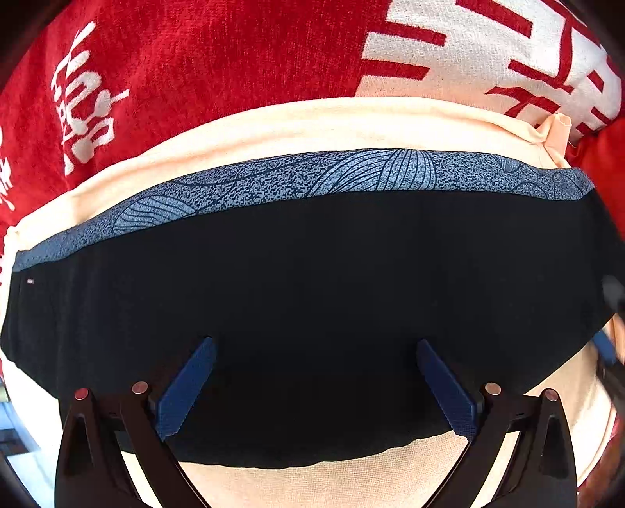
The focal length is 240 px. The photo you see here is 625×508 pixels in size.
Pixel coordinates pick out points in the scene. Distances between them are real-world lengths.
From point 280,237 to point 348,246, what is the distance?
0.05 metres

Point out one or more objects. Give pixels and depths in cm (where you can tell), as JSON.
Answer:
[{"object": "pants", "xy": [313, 281]}, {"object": "cream cloth", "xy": [313, 125], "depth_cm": 22.4}, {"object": "blue patterned waistband", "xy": [331, 176], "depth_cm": 19.0}]

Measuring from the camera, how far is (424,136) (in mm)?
222

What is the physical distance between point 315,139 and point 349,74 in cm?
9.7

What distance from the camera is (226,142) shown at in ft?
0.74

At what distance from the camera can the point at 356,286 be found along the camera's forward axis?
0.530 ft

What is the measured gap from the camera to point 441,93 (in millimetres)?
222

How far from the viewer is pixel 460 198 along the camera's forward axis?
0.18 metres

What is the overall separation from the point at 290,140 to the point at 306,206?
0.297 ft

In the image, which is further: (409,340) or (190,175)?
(190,175)

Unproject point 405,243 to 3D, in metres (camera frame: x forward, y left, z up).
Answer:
(0.169, -0.068, 0.017)

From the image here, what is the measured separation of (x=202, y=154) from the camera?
0.23 meters

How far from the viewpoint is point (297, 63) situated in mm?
186

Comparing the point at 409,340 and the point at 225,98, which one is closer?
the point at 409,340

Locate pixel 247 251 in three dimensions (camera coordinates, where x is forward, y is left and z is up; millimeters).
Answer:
(177, 50, 11)

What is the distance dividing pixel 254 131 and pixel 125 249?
0.600 ft

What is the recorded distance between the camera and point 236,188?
7.68 inches
